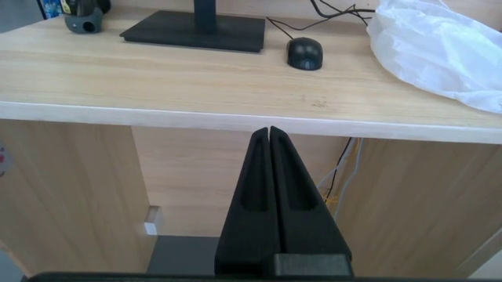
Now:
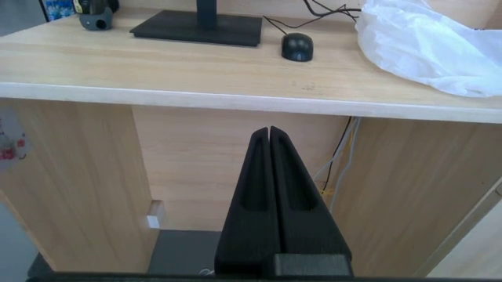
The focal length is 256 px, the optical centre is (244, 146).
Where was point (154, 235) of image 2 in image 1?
[152, 242]
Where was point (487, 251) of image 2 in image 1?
out of view
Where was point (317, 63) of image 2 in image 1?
[327, 71]
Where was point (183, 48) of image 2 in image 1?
[178, 54]
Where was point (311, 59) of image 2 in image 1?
[320, 67]
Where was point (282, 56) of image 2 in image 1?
[288, 63]
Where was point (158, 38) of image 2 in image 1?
[150, 43]
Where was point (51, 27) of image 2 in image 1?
[34, 29]
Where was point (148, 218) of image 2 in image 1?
[145, 224]
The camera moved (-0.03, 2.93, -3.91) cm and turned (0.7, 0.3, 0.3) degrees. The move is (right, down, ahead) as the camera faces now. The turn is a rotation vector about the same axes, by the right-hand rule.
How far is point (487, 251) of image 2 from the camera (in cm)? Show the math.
Match in image 1: out of view, so can't triangulate
Depth by eye ≈ 46.8 cm
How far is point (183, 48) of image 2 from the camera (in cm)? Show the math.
Match in image 1: (178, 54)
Lens distortion: small
With the camera's turn undone = (178, 54) rotated by (-0.7, -0.3, -0.3) degrees = (176, 58)
Shift in y = 58 - 48 = 10 px
Pixels from centre = 58 - 146 = -88 px
Depth = (focal length * move down - pixels from centre * move ahead) / shift = (256 * 2.93 - (-88) * (-3.91)) / 10 = (750.08 - 344.08) / 10 = 406 / 10 = 40.6 cm
